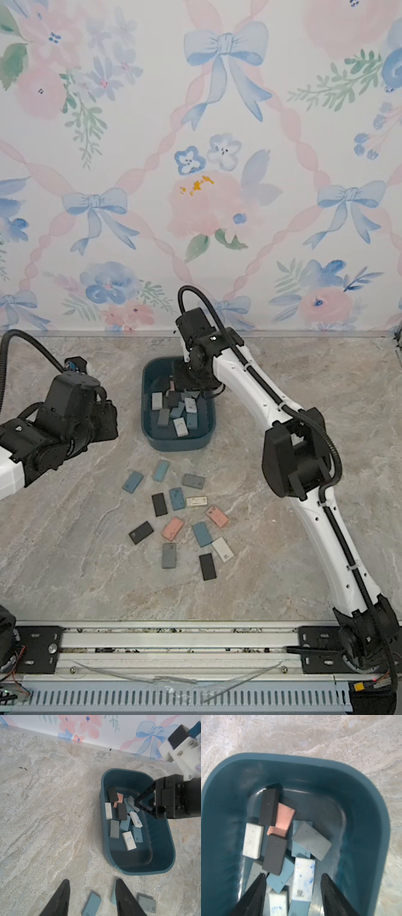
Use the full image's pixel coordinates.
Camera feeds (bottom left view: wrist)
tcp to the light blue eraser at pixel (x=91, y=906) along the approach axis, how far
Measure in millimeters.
71
